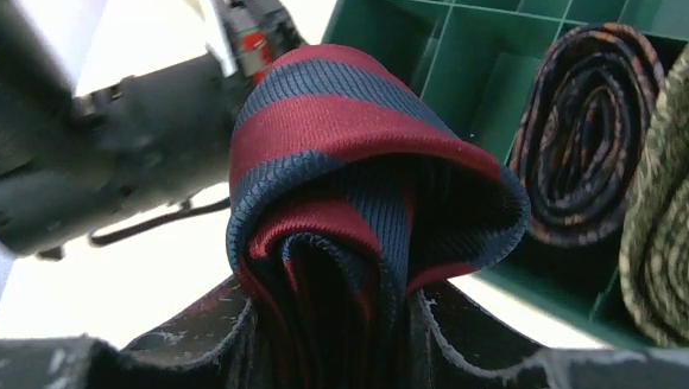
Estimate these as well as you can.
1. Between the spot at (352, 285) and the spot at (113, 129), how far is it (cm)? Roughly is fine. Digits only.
14
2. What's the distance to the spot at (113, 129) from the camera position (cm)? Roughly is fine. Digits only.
20
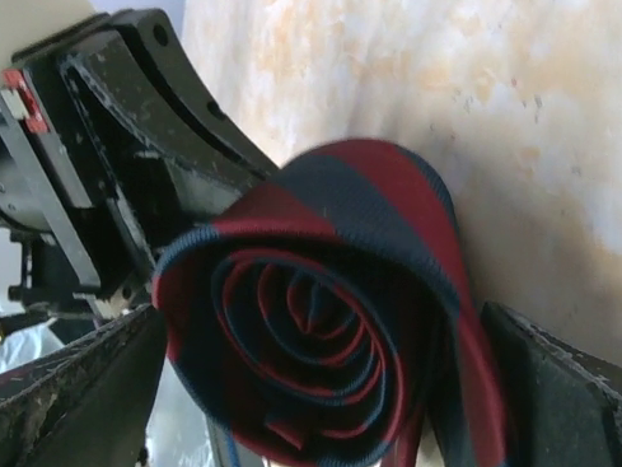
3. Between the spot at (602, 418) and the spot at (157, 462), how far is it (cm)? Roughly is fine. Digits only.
84
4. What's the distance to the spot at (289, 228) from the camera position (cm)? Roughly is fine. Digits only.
12
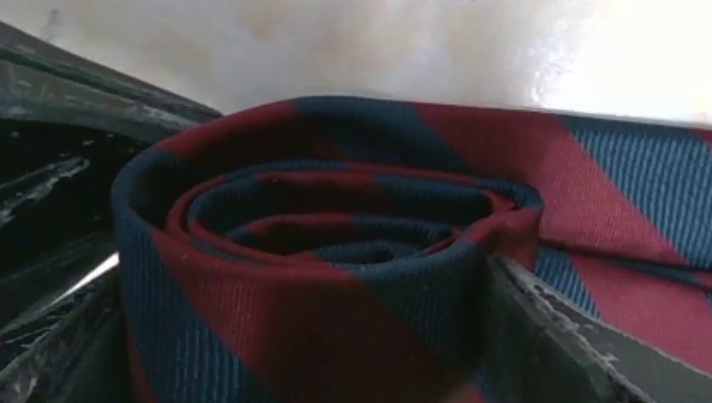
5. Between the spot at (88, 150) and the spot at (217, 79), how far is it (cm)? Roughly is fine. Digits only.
5
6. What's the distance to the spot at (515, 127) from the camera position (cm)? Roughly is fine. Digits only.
16
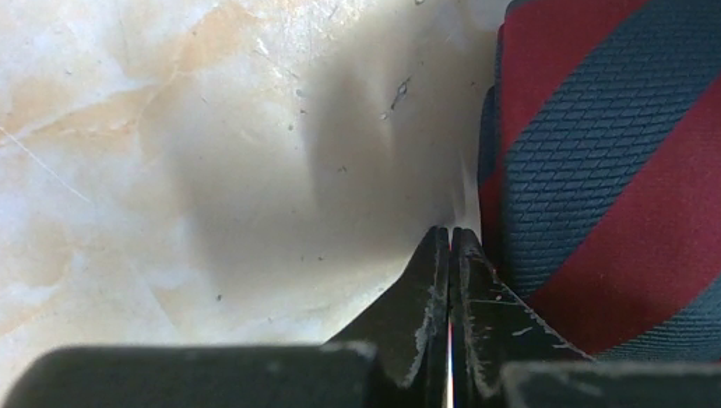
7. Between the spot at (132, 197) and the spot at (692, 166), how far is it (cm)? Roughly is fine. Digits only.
10
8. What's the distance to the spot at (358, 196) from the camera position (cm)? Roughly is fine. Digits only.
14
